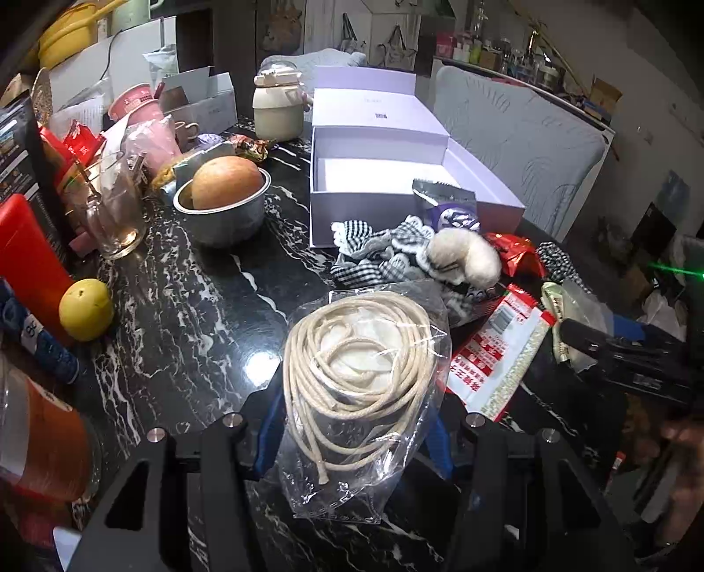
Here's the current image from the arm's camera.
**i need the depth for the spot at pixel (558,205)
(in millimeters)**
I'd estimate 446 mm.

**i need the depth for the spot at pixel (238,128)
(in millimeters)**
I'd estimate 535 mm.

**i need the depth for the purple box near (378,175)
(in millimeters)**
I'd estimate 353 mm.

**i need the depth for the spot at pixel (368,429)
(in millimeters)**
I'd estimate 89 mm.

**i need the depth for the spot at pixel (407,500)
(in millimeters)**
I'd estimate 121 mm.

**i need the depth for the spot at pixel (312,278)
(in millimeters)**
I'd estimate 225 mm.

